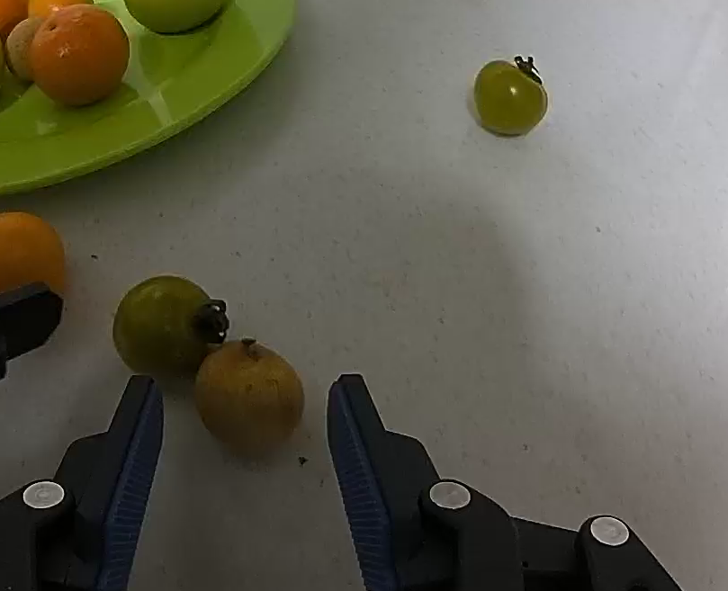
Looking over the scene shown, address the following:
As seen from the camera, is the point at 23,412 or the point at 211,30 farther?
the point at 211,30

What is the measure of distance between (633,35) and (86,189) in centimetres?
28.7

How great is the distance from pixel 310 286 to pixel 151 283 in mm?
49

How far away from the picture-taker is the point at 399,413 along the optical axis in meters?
0.15

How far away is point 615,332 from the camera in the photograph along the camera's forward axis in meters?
0.16

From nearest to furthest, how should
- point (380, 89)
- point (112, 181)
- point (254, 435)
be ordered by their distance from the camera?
point (254, 435) → point (112, 181) → point (380, 89)

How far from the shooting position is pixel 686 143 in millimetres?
215

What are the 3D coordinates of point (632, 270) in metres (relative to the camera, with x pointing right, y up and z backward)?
(0.094, 0.006, -0.177)

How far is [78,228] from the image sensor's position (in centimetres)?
16.8

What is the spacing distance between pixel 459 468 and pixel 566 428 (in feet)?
0.11

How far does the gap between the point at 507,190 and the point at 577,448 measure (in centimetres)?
9.1

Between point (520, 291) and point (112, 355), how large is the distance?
0.404 feet

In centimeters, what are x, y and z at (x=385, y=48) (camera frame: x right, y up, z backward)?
(1.3, 10.8, -23.0)

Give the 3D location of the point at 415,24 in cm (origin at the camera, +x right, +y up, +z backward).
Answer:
(2.9, 12.7, -24.2)

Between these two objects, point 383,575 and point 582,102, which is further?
point 582,102

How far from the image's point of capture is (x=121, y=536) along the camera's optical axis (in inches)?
2.91

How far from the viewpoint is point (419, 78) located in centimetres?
21.9

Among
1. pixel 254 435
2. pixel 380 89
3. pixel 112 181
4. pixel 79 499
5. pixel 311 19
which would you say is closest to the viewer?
pixel 79 499

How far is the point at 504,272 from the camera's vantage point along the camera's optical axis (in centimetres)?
17.2

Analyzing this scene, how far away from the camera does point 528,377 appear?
15.4cm

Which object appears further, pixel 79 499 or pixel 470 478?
pixel 470 478

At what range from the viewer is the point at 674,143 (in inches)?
8.43

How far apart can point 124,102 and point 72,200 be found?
0.05 m
